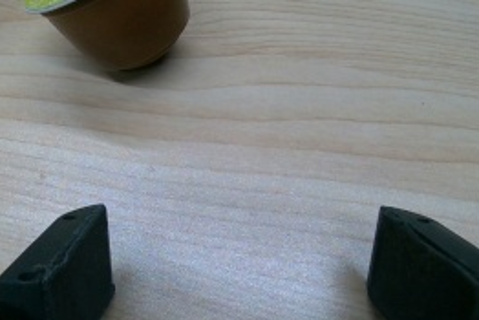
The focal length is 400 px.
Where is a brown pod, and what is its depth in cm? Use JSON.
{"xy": [123, 32], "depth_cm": 12.1}
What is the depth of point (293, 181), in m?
0.120
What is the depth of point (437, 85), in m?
0.139
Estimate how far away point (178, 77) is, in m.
0.141
